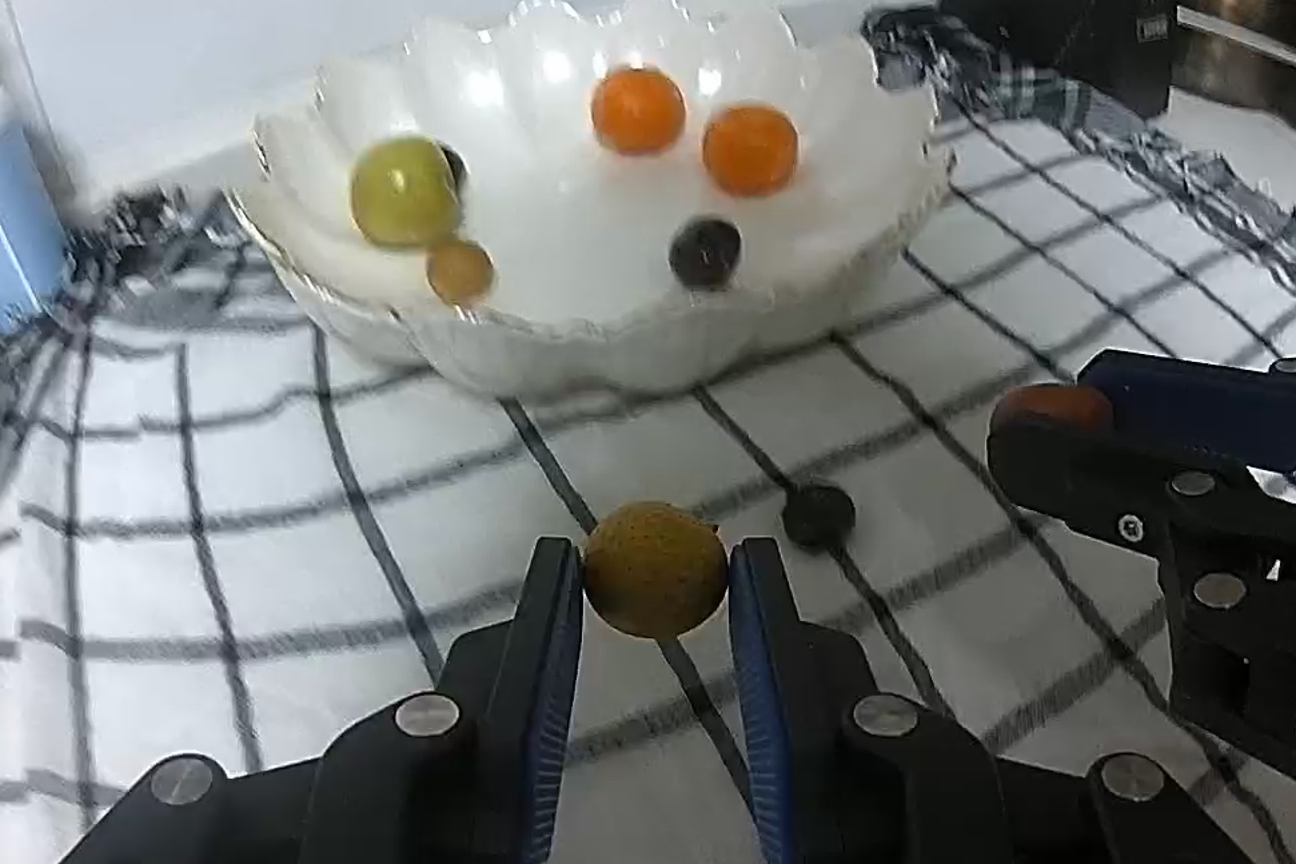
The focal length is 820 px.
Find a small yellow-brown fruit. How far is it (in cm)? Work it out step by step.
Position in the image: (656, 569)
Opposite edges: (656, 501), (656, 641)
Apparent size = 641 - 501 = 140 px
True size ≈ 2.2 cm
Depth = focal length * true size / apparent size = 820 * 2.2 / 140 = 12.9 cm
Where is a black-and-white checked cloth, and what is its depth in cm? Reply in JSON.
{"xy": [236, 516], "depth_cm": 25.2}
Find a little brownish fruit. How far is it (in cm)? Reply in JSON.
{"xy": [457, 270], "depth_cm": 31.2}
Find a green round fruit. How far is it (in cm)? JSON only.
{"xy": [399, 191], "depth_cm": 32.7}
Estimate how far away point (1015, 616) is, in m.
0.22
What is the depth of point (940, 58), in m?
0.51
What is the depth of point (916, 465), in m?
0.26
